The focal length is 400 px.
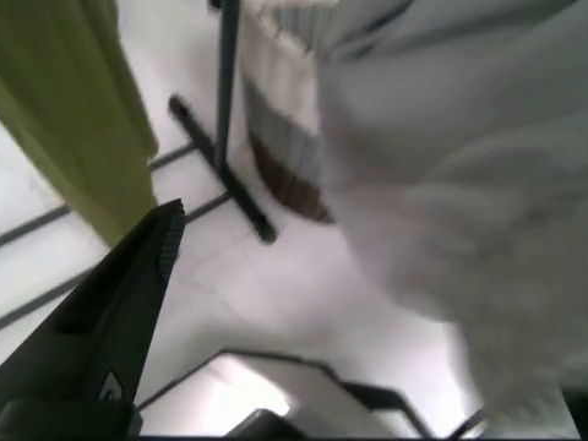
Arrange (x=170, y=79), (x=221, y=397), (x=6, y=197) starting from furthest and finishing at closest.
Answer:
1. (x=170, y=79)
2. (x=6, y=197)
3. (x=221, y=397)

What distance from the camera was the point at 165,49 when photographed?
101.1 cm

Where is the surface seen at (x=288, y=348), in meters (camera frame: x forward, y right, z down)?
(0.820, -0.010, 0.264)

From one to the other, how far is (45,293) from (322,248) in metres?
0.554

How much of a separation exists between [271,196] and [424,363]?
0.507 m

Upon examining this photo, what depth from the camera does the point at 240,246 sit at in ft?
2.833

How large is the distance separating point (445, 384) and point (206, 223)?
2.088 feet

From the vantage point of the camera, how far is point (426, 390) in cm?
86.3

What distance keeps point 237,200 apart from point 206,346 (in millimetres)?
305

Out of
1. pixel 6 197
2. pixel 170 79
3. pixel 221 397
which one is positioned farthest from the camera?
pixel 170 79

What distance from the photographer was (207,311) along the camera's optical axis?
808 millimetres

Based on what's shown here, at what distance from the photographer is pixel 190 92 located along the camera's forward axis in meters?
0.978

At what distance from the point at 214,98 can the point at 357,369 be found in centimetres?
70.9

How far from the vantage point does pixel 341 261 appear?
0.893 m

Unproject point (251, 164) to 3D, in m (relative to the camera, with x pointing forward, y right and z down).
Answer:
(0.920, -0.095, -0.127)

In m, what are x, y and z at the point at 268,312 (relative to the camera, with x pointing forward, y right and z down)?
(0.833, -0.051, 0.193)

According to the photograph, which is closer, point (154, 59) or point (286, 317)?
point (286, 317)

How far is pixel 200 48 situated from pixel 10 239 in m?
0.622

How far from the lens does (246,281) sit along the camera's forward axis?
844 millimetres

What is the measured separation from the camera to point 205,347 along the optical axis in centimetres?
78.5

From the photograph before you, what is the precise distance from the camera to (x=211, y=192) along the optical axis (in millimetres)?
893

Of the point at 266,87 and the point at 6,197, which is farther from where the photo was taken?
the point at 6,197
